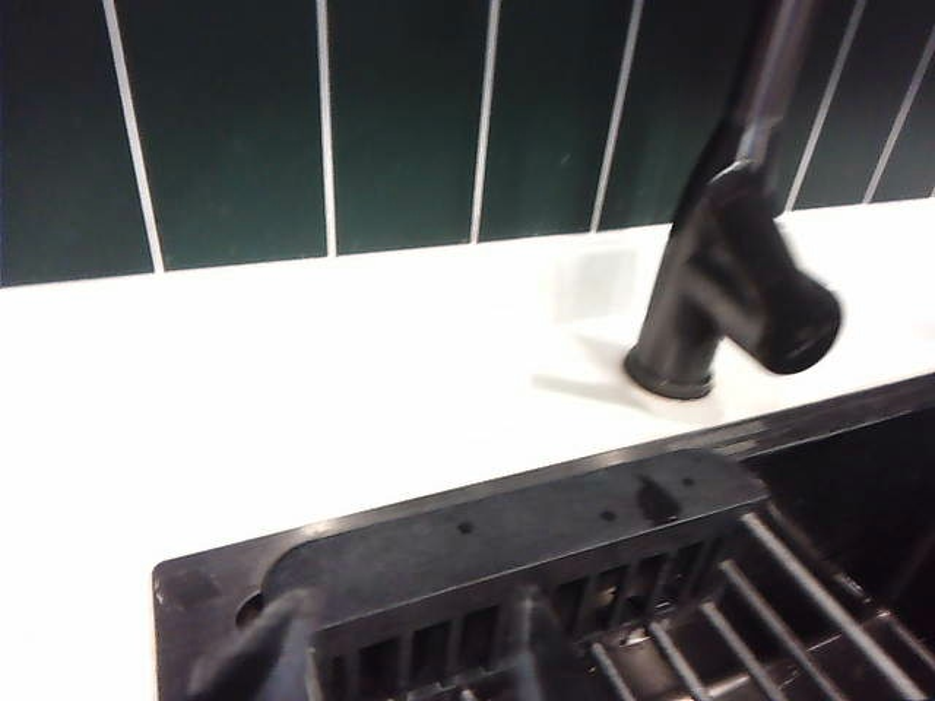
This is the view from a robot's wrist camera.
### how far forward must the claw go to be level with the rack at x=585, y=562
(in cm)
12.3 cm

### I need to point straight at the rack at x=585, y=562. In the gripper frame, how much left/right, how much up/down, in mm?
right: 49 mm, then down: 119 mm

